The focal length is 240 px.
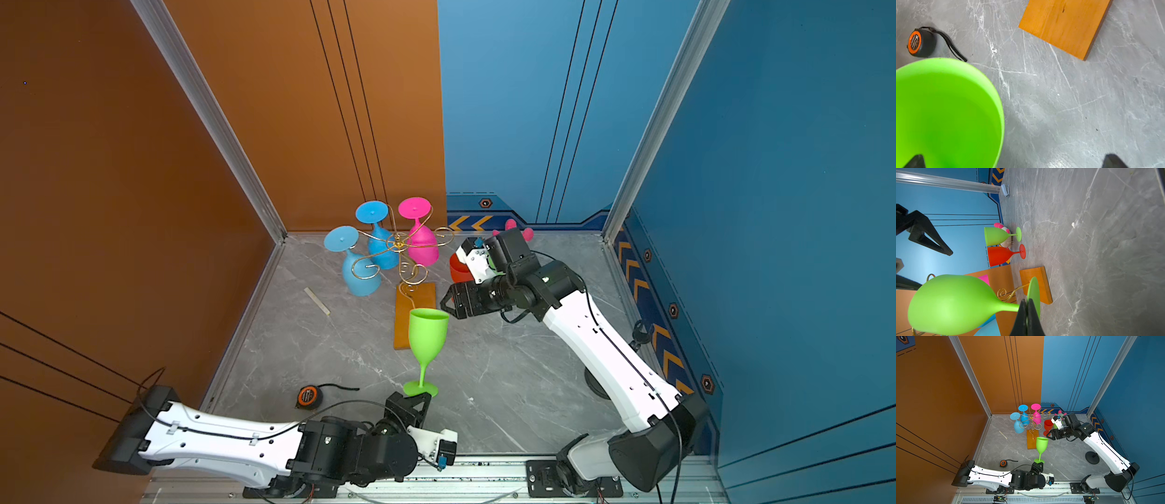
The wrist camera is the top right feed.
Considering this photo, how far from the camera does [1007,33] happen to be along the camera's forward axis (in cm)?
41.8

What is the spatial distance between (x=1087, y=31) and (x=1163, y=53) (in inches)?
3.93

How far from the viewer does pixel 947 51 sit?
0.474 metres

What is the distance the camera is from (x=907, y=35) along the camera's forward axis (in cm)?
52.9

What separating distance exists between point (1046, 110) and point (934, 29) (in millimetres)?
294

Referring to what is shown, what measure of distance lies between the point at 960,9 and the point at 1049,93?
245 millimetres

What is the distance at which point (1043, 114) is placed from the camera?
1.293 ft

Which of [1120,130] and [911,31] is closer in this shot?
[1120,130]

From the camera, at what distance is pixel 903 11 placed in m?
0.535

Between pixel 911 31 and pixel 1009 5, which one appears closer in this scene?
pixel 1009 5

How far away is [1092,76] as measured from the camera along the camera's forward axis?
36.1 centimetres

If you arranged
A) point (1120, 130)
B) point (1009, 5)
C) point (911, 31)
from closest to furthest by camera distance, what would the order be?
point (1120, 130)
point (1009, 5)
point (911, 31)

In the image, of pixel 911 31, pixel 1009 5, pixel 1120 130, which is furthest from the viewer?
pixel 911 31

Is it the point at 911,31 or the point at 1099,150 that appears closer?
the point at 1099,150

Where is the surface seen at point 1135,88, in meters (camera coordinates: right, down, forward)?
(0.141, 0.002, 0.339)

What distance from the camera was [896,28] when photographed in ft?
1.792

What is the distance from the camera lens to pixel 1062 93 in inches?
14.95

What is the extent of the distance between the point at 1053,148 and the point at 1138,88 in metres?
0.148

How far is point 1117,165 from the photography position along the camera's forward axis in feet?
0.304

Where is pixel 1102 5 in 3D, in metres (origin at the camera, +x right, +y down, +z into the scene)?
(0.103, -0.107, 0.331)

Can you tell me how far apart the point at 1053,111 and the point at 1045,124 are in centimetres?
2.4

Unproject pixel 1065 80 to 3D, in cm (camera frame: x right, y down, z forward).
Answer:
(5.3, -0.9, 37.7)

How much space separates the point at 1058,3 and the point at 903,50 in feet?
1.278
